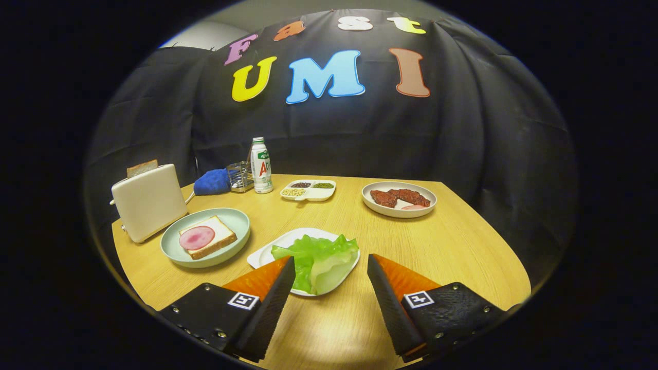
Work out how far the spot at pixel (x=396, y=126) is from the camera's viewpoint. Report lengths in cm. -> 59.6 cm
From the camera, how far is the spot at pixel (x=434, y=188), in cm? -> 55.9 cm
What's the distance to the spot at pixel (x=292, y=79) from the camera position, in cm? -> 65.2 cm
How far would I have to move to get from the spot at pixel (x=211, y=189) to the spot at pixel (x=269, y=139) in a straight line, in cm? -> 45.0 cm
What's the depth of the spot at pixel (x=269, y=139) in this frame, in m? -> 0.813 m
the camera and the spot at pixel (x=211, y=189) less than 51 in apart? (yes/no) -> yes
